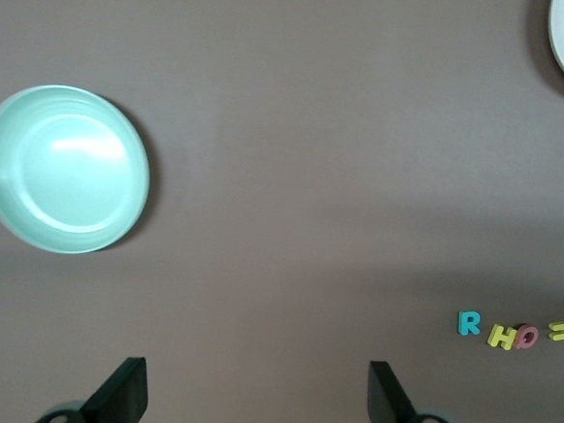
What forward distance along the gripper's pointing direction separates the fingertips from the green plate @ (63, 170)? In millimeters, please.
316 millimeters.
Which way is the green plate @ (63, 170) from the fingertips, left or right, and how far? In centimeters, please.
Left by 26.4 centimeters.
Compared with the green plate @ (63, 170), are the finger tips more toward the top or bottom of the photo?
Bottom.
